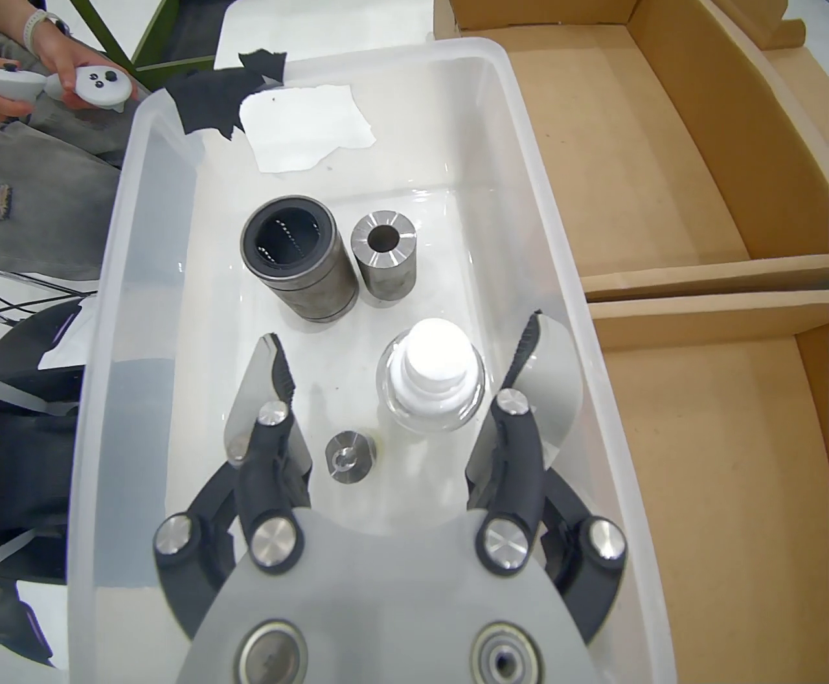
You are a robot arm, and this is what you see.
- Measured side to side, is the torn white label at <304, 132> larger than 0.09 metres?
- no
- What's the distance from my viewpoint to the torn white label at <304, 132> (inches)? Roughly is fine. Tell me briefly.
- The estimated depth of the torn white label at <304, 132> from the camera is 7 inches.
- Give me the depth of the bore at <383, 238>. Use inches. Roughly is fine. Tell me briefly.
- The bore at <383, 238> is at a depth of 7 inches.
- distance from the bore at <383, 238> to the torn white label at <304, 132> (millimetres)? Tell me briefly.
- Going straight from the bore at <383, 238> to the torn white label at <304, 132> covers 83 millimetres.
